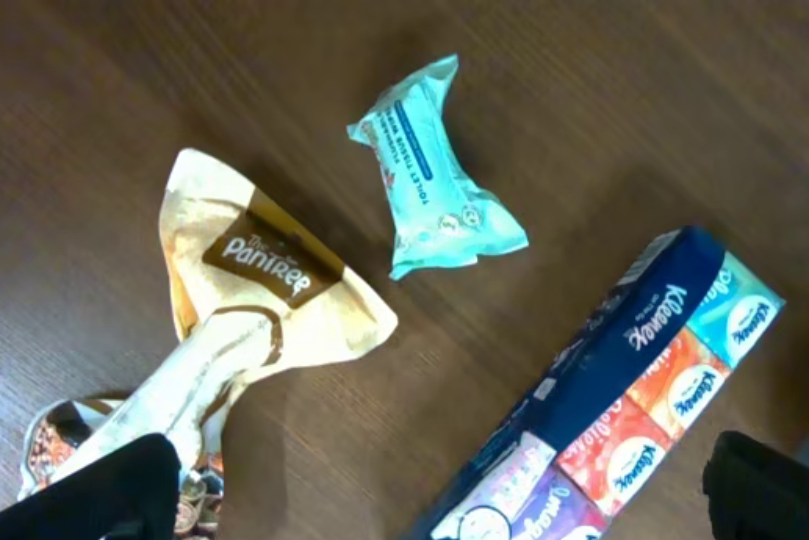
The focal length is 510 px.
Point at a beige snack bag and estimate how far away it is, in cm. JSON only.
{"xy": [279, 312], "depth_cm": 27.1}
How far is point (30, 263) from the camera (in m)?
0.29
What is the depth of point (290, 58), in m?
0.33
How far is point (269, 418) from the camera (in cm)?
30.4
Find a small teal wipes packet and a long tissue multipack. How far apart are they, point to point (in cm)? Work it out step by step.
Small teal wipes packet: pixel (456, 226), depth ≈ 28.3 cm
Long tissue multipack: pixel (564, 464), depth ≈ 26.5 cm
Offset across the image ≈ 13.8 cm
Depth offset = 28.3 - 26.5 = 1.8 cm
Total distance = √(offset across the image² + depth offset²) = √(13.8² + 1.8²) = 13.9 cm
